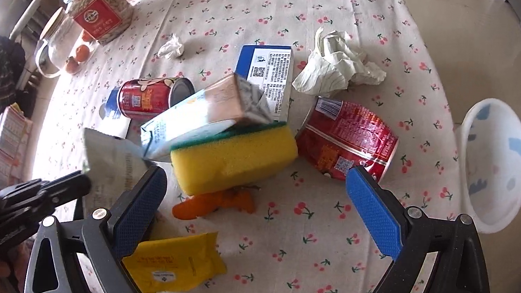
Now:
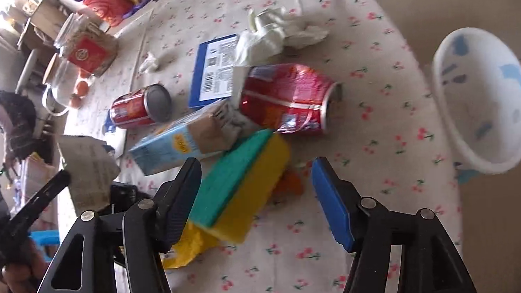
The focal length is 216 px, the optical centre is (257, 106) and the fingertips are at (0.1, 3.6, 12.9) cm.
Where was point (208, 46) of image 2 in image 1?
[254, 52]
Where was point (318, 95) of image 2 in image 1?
[384, 150]
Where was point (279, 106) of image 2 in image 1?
[337, 147]
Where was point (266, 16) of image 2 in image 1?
[335, 41]
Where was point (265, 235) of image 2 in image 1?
[288, 269]
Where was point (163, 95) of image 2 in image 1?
[188, 93]
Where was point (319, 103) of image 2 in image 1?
[384, 159]
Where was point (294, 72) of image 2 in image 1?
[358, 114]
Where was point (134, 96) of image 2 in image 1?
[154, 86]
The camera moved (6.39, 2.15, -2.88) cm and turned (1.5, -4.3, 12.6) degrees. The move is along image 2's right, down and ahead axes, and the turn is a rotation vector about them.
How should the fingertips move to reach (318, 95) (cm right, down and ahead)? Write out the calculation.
Match in image 1: (384, 150)
Lens distortion: too large to triangulate
Depth by eye ~ 16.1 cm
Right of the camera ~ 4.7 cm
Down from the camera ~ -0.8 cm
Offset = (right, down, depth) - fingertips = (4.7, -0.8, 16.1) - (0.1, 3.6, 12.9) = (4.6, -4.4, 3.2) cm
Would closing now pinch that exact spot? no
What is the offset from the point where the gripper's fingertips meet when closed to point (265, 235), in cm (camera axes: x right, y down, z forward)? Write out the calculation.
Match in image 1: (288, 269)
Lens distortion: too large to triangulate
Depth by eye ~ 17.4 cm
Right of the camera ~ 0.8 cm
Down from the camera ~ 11.9 cm
Offset = (right, down, depth) - fingertips = (0.8, 11.9, 17.4) - (0.1, 3.6, 12.9) = (0.7, 8.3, 4.5) cm
Would closing now pinch that exact spot? no
